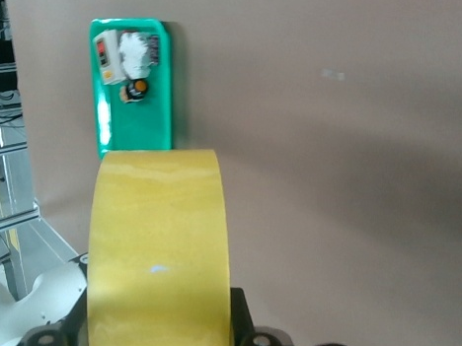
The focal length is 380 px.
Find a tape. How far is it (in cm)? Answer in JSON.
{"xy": [160, 314], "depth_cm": 12.7}
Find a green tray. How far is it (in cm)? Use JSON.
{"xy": [140, 125], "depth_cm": 80.1}
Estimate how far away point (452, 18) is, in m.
0.371
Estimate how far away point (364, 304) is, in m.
0.523
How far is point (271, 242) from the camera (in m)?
0.624
